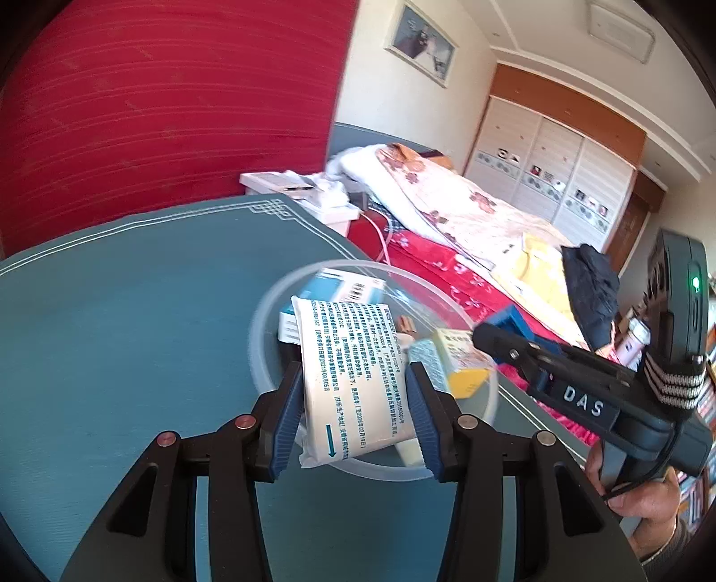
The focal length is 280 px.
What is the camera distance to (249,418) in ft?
0.25

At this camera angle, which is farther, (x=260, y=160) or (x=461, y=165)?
(x=461, y=165)

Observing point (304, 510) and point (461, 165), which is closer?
point (304, 510)

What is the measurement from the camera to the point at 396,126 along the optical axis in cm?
208.1

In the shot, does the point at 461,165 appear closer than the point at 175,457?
No

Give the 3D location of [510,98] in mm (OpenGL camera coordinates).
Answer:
(2242, 2873, -2656)

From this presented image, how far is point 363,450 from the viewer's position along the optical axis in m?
0.10

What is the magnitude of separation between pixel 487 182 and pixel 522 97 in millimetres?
1501

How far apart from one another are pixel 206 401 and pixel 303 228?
325 mm

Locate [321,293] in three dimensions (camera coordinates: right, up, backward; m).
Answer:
(-0.025, 0.005, -0.220)

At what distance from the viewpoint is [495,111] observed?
2889 mm

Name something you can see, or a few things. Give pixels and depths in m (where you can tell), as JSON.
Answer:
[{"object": "clear bowl", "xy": [264, 340]}, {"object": "white sachet", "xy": [354, 381], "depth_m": 0.111}, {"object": "teal table", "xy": [117, 323], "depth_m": 0.193}]

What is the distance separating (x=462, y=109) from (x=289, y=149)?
268.2 cm

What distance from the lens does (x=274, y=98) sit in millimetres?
1004

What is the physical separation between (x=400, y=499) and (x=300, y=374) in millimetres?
136

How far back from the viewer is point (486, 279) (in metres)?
1.19

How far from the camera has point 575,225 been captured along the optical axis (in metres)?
2.74

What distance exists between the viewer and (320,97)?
1.19m
